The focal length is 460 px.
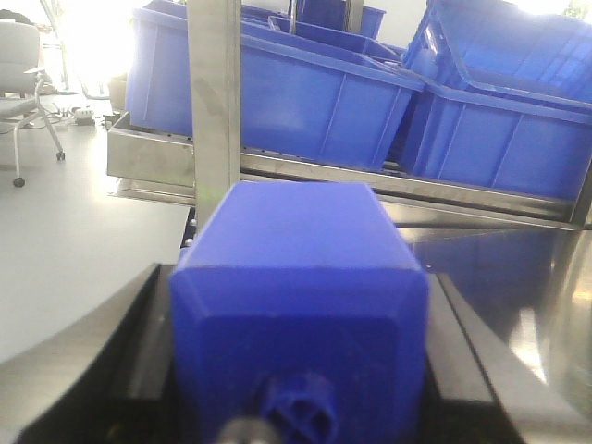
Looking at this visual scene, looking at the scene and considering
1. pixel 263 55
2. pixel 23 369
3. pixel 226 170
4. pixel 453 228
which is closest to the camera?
pixel 23 369

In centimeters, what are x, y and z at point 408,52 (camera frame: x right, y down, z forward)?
(23.4, -28.7, 87.2)

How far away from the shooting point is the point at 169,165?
659 millimetres

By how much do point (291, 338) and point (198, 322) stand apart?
0.60 inches

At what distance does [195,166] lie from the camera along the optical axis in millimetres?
613

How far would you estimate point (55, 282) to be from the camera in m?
1.674

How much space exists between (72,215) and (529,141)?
198.0 cm

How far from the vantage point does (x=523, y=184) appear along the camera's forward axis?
78.2 cm

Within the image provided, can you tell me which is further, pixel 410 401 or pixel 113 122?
pixel 113 122

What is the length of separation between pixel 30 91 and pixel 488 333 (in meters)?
2.910

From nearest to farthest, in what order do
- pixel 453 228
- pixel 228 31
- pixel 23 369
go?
pixel 23 369, pixel 228 31, pixel 453 228

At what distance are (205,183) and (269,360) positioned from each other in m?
0.560

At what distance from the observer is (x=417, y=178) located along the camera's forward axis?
74.0 cm

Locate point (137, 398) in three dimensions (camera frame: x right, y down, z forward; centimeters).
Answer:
(-2.4, 3.1, 7.4)

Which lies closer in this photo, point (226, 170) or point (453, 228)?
point (226, 170)

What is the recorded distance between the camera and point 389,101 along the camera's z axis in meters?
0.753

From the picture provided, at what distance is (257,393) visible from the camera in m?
0.079

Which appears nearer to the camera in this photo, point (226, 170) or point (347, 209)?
point (347, 209)

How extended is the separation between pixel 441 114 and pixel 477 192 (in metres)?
0.143

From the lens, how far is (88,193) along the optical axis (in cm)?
237.0

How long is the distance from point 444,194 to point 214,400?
0.714 meters

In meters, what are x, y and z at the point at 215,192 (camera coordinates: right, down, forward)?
(-0.095, -0.014, 0.632)

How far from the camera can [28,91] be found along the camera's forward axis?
8.311ft
